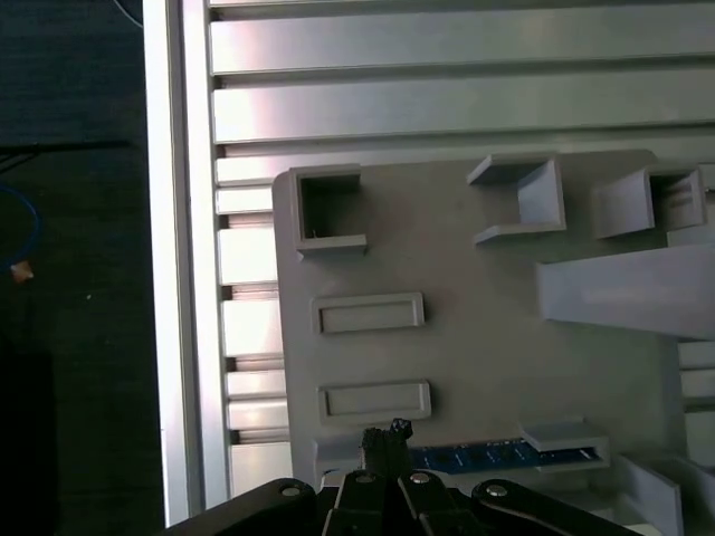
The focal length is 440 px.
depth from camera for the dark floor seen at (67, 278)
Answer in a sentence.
The dark floor seen at (67, 278) appears at a camera distance of 105.7cm.
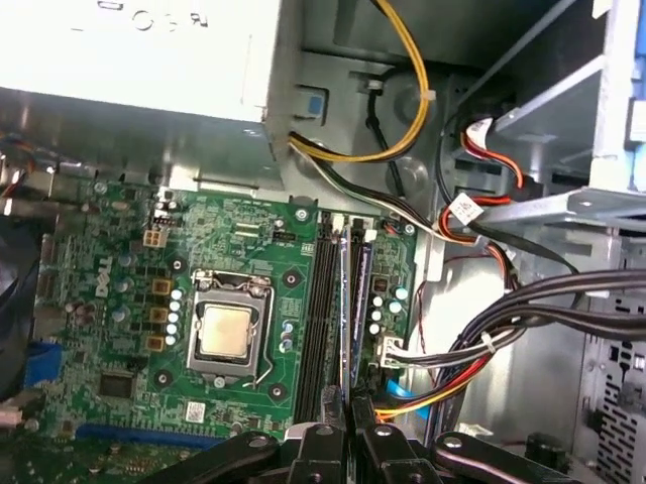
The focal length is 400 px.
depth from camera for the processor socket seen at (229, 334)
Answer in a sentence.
The processor socket seen at (229, 334) appears at a camera distance of 25.6cm.
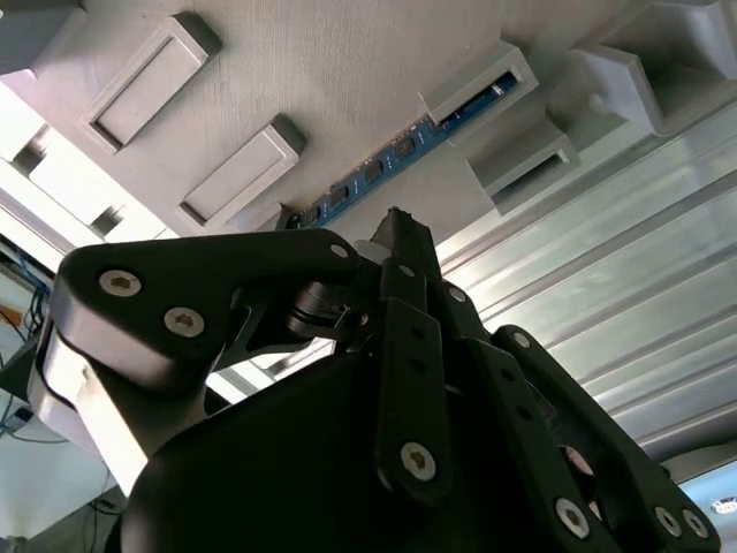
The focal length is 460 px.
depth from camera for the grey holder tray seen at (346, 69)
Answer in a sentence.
The grey holder tray seen at (346, 69) appears at a camera distance of 17.2cm.
